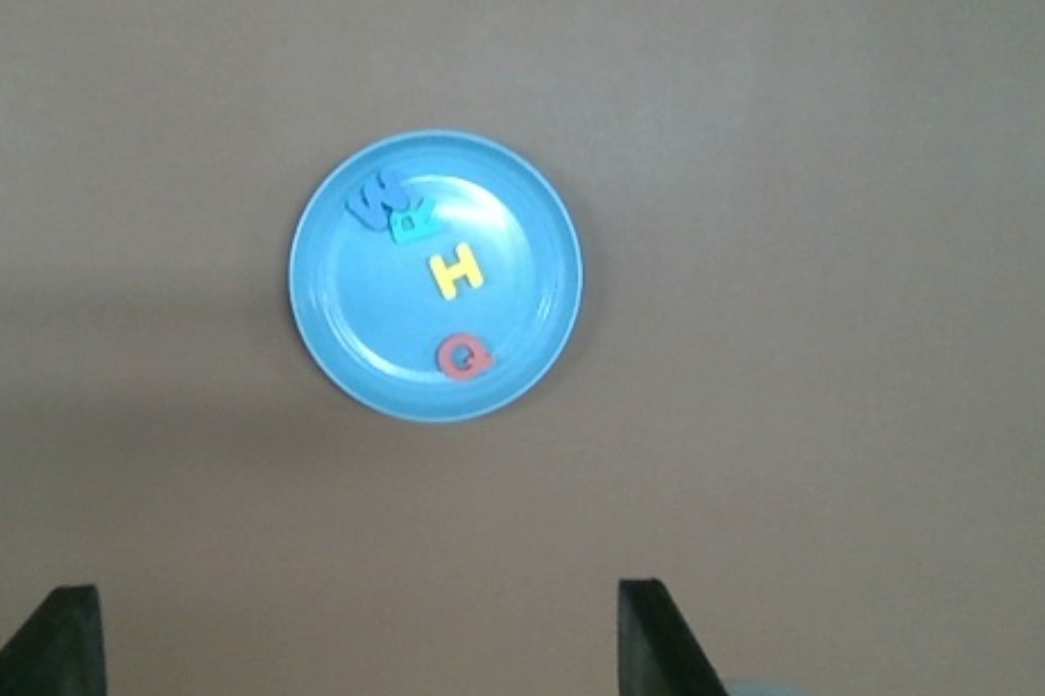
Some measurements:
1. How far is the blue plate from me, looking through this camera (millimetres)? A rough figure will do. Digits only.
611
2. I'm curious how wide the blue plate is. Report lengths in millimetres. A rough figure will do. Digits only.
197
